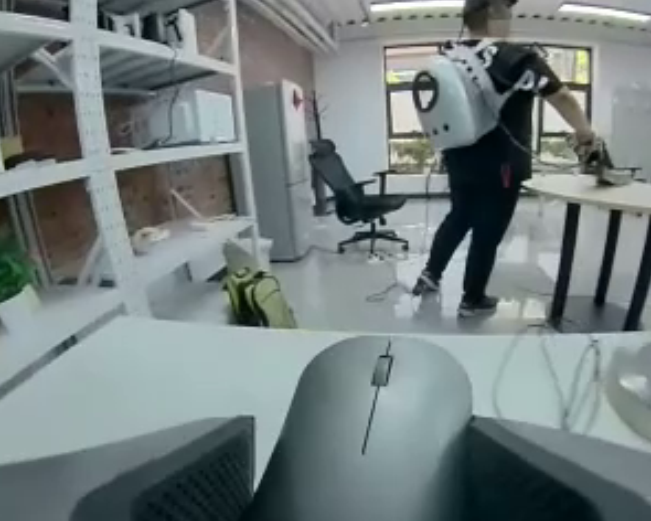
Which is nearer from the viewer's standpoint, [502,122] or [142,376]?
[142,376]

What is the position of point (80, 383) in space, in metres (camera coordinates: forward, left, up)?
(0.353, 0.298, -0.147)

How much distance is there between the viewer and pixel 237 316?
1710mm

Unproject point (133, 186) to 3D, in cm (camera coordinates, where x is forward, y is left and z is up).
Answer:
(185.7, 114.5, 43.0)

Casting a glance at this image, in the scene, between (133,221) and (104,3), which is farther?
(133,221)

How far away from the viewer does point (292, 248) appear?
288.5 centimetres

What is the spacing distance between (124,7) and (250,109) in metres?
1.212

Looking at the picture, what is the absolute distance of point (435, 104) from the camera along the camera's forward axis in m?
1.332

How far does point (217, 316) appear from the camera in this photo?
1715 mm

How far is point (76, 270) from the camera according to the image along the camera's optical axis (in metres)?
1.407

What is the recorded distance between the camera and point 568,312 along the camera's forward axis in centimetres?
164.1

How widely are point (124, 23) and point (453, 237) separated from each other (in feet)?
6.657

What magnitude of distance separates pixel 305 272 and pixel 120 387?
7.767ft

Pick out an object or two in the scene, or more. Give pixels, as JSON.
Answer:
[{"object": "mouse", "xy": [365, 506]}]

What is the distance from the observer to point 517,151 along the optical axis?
136.0 cm

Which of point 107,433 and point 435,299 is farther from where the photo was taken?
point 435,299

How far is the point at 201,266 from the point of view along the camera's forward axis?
246.7 cm

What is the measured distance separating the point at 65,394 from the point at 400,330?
5.499 ft
